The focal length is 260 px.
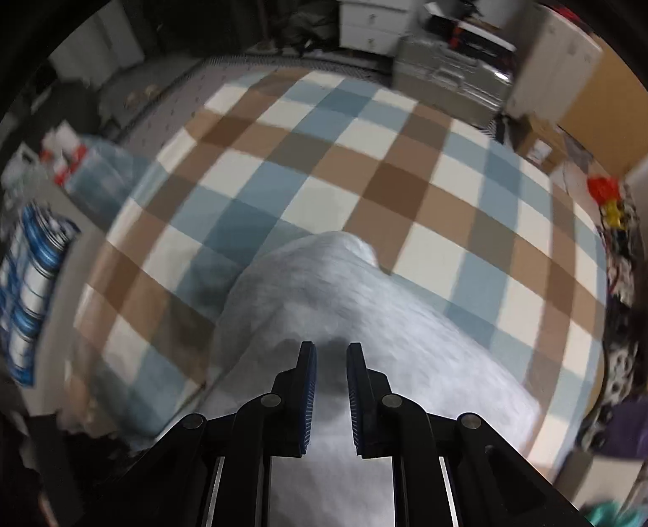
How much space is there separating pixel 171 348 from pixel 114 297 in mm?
108

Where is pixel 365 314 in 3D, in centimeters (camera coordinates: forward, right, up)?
(16.2, 2.7, -3.3)

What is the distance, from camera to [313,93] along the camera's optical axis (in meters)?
0.307

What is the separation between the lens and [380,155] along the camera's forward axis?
26.8 centimetres

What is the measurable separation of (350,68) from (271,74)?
0.992m

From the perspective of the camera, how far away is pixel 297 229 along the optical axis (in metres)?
0.242

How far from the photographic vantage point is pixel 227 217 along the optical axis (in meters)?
0.248

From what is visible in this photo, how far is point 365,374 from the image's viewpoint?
0.094 m

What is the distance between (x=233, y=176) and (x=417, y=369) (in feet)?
0.843

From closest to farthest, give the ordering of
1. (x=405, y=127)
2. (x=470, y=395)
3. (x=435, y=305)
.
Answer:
(x=470, y=395) → (x=435, y=305) → (x=405, y=127)

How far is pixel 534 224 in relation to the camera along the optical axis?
0.241m

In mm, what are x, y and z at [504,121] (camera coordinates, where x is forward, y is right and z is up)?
(831, 809, 672)

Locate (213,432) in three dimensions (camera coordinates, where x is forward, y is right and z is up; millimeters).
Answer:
(63, -35, -52)

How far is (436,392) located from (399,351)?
41mm

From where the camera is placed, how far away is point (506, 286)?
0.218m

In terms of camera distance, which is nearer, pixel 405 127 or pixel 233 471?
pixel 233 471

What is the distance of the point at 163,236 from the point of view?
24.5cm

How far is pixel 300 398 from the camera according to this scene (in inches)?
3.09

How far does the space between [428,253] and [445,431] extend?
19.0 cm

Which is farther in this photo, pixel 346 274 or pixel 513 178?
pixel 513 178

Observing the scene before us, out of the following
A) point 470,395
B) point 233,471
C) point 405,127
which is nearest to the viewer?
point 233,471

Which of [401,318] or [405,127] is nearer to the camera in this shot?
[401,318]
